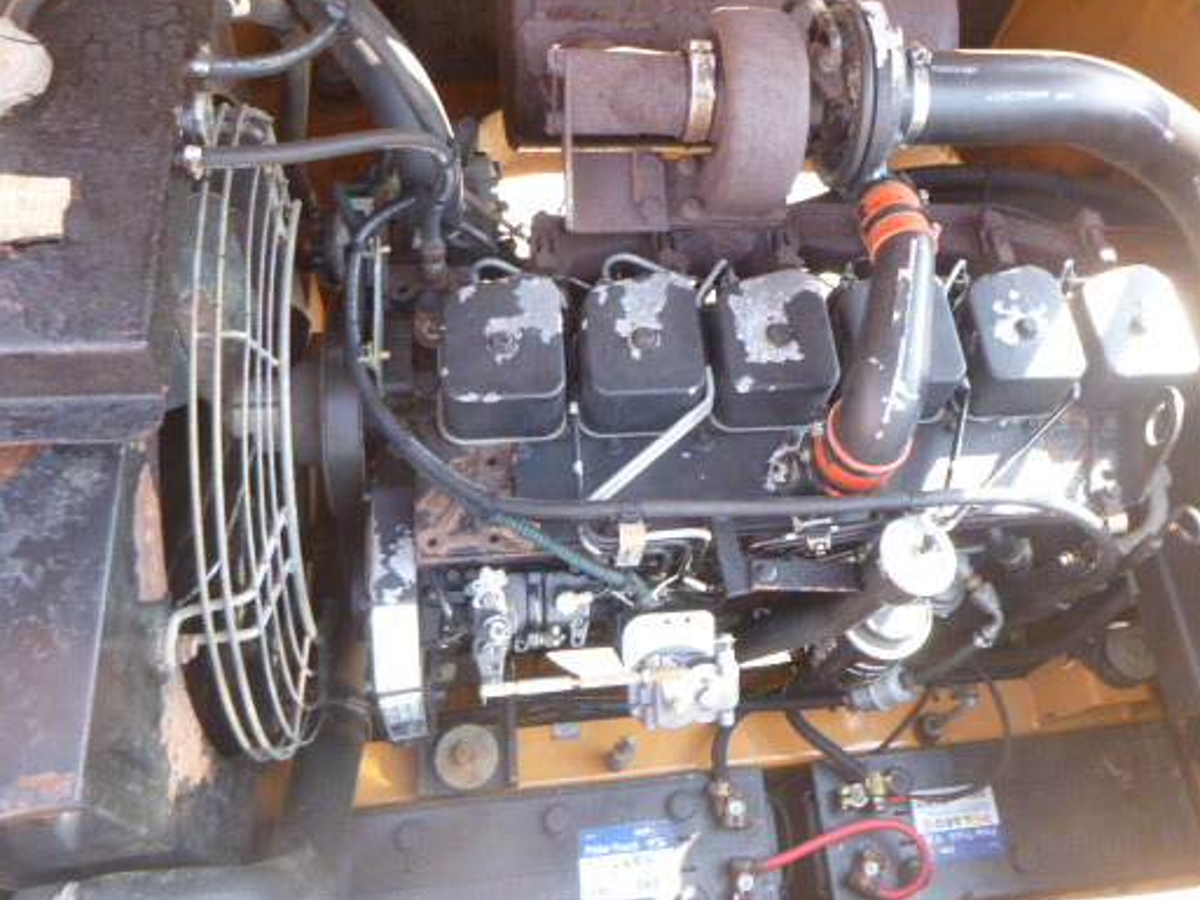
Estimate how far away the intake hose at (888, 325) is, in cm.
94.5
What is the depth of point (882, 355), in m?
0.89
